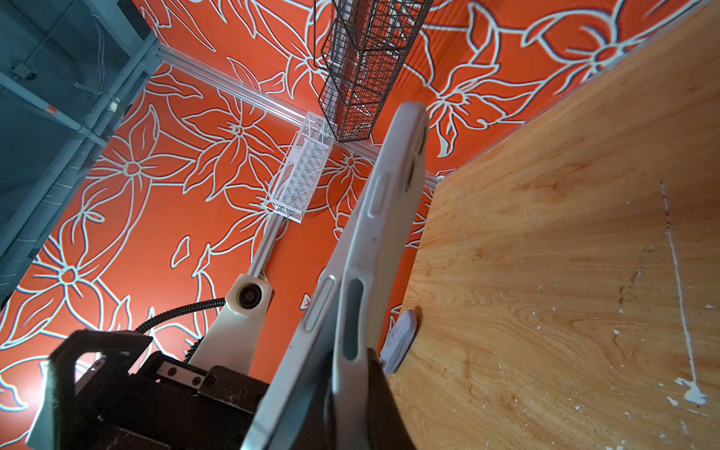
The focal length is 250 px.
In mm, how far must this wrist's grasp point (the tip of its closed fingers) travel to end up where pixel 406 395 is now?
536

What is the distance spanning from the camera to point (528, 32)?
1.253 ft

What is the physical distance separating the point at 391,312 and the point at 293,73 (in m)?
0.686

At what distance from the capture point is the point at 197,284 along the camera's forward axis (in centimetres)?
68.6

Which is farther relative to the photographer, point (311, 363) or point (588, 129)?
point (588, 129)

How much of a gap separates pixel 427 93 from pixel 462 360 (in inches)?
19.53

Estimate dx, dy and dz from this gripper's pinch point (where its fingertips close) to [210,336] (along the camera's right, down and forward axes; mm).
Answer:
(-123, 48, 128)

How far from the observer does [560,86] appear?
1.413 ft

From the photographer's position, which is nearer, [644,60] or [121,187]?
[644,60]

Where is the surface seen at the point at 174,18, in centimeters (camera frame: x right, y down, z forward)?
(-45.0, -47.2, 63.8)

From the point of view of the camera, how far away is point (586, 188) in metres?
0.316

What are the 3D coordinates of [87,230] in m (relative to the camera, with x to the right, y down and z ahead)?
(-0.695, 0.031, 0.662)

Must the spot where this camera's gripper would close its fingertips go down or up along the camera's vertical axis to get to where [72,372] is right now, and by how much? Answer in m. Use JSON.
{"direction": "down", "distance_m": 0.024}

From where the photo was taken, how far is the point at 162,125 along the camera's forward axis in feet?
2.439

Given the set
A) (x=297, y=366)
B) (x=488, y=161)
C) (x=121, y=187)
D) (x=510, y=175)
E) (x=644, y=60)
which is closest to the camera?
(x=297, y=366)

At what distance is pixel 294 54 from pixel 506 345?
66.9cm

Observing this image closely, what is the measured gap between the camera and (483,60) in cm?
44.5

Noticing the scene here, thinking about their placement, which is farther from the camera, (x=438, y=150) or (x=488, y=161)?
(x=438, y=150)

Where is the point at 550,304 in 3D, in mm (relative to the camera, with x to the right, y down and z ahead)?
(240, 98, 304)

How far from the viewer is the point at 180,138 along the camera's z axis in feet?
2.448

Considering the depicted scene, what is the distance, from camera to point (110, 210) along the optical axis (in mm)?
679

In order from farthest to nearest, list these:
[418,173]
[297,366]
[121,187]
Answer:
1. [121,187]
2. [418,173]
3. [297,366]

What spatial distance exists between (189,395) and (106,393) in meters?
0.049

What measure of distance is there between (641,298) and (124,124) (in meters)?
1.089

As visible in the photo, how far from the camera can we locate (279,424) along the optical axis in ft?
0.224

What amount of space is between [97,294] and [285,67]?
2.367 ft

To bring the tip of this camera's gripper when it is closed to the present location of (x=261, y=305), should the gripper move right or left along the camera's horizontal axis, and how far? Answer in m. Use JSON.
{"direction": "left", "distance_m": 0.081}
